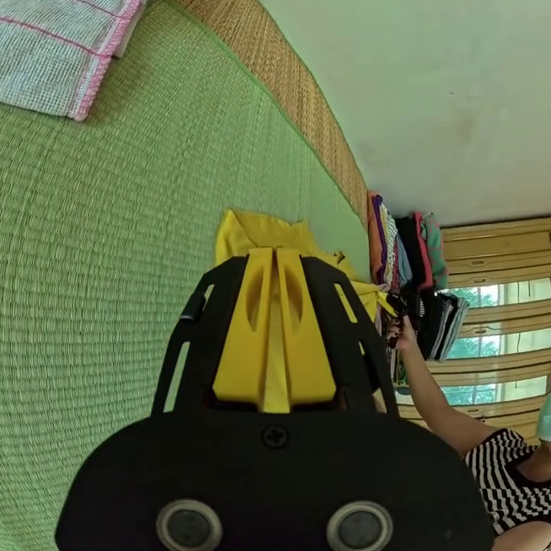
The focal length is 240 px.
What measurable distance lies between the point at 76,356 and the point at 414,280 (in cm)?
162.3

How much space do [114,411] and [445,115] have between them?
108.5cm

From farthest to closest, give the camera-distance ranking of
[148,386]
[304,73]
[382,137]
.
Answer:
[382,137] → [304,73] → [148,386]

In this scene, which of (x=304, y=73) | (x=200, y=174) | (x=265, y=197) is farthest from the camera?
(x=304, y=73)

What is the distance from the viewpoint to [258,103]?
0.31m

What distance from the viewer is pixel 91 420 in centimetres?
12.2

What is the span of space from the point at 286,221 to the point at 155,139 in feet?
0.81

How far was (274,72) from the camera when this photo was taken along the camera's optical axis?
357 millimetres

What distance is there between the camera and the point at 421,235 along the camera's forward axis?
4.325ft

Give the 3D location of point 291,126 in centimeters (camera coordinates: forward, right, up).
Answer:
(40.8, 3.3, 29.0)

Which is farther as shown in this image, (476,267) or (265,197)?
(476,267)

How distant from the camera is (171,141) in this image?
0.629 ft

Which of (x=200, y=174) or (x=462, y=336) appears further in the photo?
(x=462, y=336)

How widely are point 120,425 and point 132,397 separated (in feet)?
0.09

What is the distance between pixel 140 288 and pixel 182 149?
139mm

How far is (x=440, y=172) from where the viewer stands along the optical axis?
0.94 meters

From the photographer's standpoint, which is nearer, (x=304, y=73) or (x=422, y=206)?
(x=304, y=73)

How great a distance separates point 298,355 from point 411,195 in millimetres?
1460

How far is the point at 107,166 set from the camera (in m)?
0.14

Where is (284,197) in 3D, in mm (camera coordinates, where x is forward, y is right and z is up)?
(377, 15, 128)

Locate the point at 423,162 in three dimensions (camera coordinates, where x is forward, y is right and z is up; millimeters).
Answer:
(887, 684, 509)

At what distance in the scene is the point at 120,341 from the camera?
6.06 inches

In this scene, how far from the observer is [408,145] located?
0.80 metres
